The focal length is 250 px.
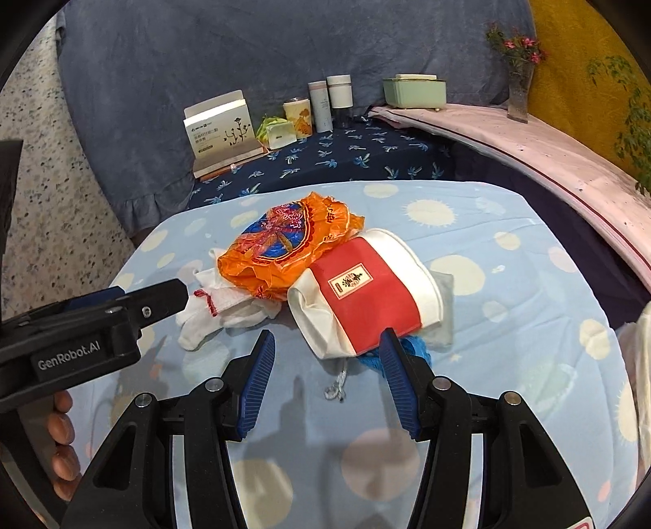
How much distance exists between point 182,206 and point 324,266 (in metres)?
0.806

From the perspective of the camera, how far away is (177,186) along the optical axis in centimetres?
70.8

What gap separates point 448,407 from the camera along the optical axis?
2.51 inches

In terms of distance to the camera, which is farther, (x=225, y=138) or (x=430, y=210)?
(x=225, y=138)

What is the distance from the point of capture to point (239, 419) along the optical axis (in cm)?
6.5

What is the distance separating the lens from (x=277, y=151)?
0.655m

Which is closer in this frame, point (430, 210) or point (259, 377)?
point (259, 377)

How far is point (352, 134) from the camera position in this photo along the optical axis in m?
0.711

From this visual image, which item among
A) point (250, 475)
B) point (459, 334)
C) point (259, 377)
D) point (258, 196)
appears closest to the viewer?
point (259, 377)

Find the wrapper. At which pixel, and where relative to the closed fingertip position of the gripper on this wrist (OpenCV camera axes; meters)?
[285,244], offset (-0.037, -0.061, 0.082)

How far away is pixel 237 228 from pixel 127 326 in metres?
0.284

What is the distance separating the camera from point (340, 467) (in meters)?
0.118

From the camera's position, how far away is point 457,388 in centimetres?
7.2

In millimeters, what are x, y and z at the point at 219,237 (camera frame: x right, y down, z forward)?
(-148, -49, 323)

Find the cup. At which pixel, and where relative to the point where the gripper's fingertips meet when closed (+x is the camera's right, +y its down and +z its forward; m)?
(366, 293), offset (0.024, -0.024, 0.032)

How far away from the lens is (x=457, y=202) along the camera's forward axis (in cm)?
29.9

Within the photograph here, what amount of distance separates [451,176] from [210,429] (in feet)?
2.626

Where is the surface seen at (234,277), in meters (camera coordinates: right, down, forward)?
(-0.069, 0.003, 0.179)

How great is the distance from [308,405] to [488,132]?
0.590 metres
